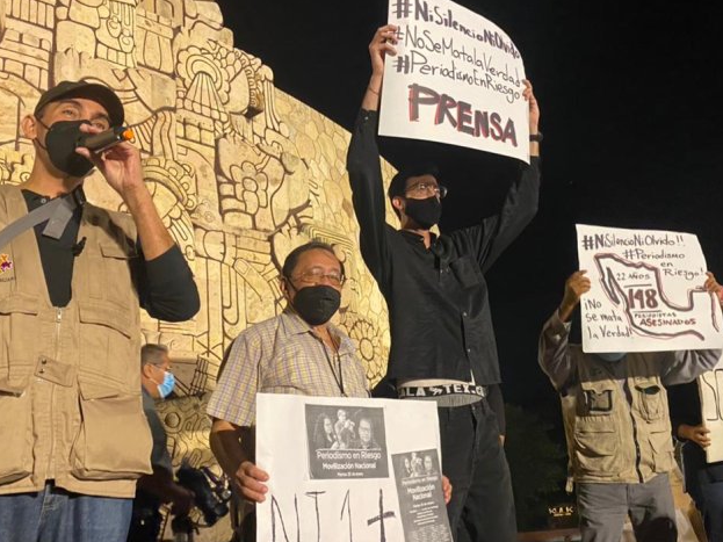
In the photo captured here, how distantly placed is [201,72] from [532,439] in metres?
14.5

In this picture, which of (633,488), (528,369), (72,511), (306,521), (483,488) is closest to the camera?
(72,511)

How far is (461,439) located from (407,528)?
1.36 ft

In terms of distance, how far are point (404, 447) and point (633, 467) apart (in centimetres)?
160

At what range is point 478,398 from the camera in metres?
2.94

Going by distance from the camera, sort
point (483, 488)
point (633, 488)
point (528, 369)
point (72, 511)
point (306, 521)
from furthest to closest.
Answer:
1. point (528, 369)
2. point (633, 488)
3. point (483, 488)
4. point (306, 521)
5. point (72, 511)

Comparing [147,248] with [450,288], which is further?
[450,288]

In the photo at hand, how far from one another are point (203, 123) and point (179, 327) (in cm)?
231

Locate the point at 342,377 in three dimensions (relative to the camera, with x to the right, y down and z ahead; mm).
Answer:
(-60, 346, 2788)

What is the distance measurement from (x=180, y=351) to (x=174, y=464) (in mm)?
1032

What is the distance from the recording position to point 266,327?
110 inches

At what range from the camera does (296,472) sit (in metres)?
2.33

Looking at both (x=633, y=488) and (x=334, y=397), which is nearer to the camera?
(x=334, y=397)

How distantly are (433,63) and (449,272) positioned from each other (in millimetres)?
797

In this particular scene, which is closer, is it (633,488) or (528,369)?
(633,488)

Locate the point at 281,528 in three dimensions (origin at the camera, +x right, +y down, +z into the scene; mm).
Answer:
(-210, 678, 2274)

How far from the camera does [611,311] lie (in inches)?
154

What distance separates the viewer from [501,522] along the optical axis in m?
2.89

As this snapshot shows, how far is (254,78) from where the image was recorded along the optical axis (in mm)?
9939

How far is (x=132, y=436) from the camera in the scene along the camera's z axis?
1882 mm

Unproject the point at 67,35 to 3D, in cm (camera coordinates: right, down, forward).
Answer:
(-259, -208, 755)

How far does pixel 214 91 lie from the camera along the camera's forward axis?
364 inches

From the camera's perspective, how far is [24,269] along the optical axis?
1.86 m
